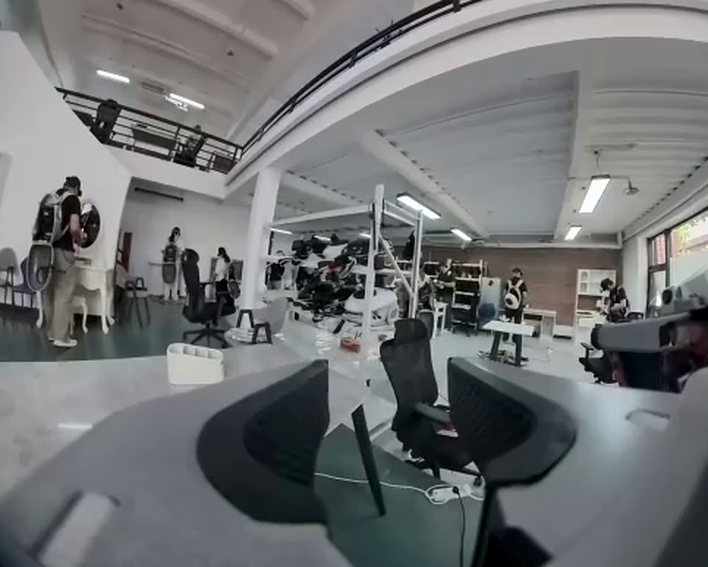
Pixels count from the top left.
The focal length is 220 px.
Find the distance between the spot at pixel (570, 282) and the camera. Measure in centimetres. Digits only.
392.9
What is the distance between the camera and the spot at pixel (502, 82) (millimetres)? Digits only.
855
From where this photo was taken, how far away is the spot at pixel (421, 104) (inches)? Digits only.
49.7
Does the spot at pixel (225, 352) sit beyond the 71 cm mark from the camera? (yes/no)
yes
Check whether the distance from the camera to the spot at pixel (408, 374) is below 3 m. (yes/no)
yes
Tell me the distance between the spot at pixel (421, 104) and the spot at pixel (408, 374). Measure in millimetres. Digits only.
1965
